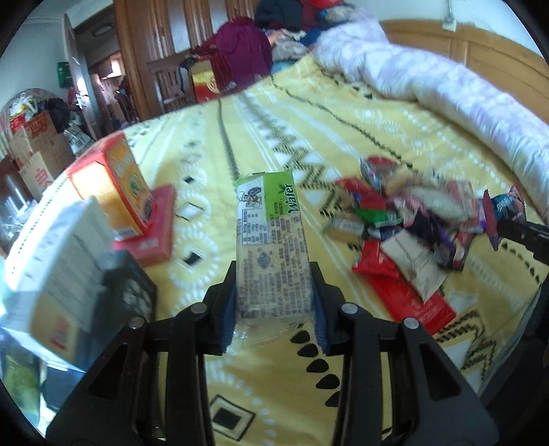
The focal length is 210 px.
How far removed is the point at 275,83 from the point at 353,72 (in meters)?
0.52

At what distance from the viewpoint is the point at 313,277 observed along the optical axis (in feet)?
0.33

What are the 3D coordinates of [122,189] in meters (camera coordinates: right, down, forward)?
(-0.188, -0.036, 0.216)

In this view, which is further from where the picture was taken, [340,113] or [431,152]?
[340,113]

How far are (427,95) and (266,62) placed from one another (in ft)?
4.09

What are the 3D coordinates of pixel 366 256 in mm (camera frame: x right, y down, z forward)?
(97, 39, 197)

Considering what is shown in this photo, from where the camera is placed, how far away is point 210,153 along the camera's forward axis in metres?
0.47

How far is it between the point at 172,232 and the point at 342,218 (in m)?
0.24

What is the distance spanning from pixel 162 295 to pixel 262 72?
157.0cm

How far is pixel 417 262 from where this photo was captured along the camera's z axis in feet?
0.57

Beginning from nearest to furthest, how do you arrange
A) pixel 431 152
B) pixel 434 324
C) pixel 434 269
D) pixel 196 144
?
pixel 434 324 → pixel 434 269 → pixel 431 152 → pixel 196 144

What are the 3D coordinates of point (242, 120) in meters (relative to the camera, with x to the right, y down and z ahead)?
(-0.093, -0.318, 0.629)

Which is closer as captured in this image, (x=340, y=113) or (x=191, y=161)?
(x=191, y=161)

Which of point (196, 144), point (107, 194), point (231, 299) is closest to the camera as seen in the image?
point (231, 299)

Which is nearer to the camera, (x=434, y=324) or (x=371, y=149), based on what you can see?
(x=434, y=324)

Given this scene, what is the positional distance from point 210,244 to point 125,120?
8.483ft

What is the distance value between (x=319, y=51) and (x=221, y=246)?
1115 millimetres

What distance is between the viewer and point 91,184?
0.19 meters

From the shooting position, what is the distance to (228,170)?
0.40 metres

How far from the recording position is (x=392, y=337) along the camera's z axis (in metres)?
0.06

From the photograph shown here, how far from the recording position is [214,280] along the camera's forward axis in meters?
0.22

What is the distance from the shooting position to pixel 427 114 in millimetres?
437

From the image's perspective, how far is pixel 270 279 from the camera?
0.327 ft
